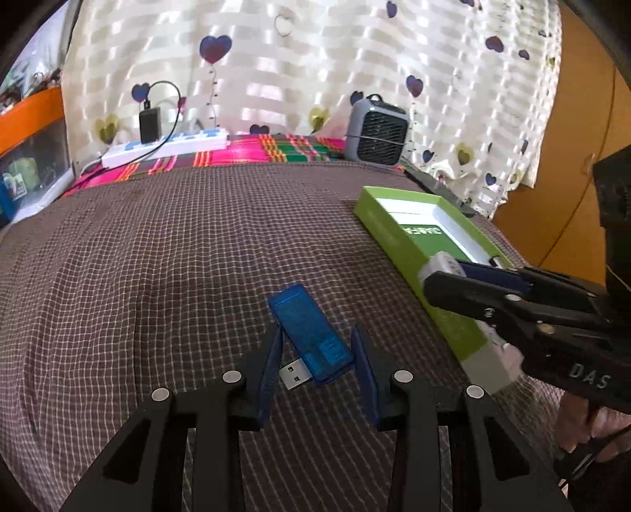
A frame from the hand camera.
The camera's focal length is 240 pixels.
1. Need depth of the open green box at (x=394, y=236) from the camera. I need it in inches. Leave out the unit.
9
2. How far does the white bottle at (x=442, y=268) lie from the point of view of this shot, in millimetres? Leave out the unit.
116
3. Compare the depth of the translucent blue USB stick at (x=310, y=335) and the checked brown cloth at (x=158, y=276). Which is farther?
checked brown cloth
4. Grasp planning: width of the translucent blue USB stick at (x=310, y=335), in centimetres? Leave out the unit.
2
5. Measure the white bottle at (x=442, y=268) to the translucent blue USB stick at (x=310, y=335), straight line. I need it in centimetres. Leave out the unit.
8
